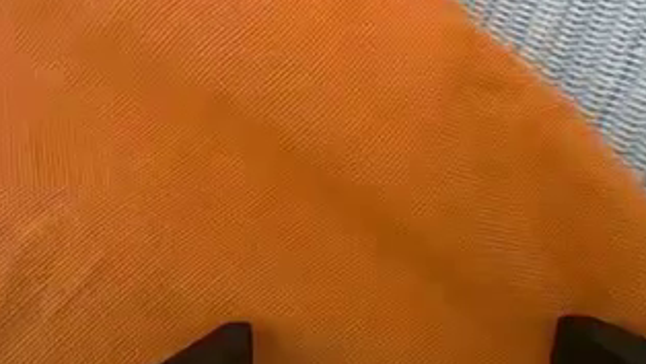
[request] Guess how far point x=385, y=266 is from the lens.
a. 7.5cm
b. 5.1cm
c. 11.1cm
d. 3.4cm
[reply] c
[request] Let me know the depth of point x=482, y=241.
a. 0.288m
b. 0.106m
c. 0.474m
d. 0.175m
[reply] b
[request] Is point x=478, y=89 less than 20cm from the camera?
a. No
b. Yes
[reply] b
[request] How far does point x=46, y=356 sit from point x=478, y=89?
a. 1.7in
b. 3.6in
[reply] b
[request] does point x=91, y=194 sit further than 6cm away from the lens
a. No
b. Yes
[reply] b
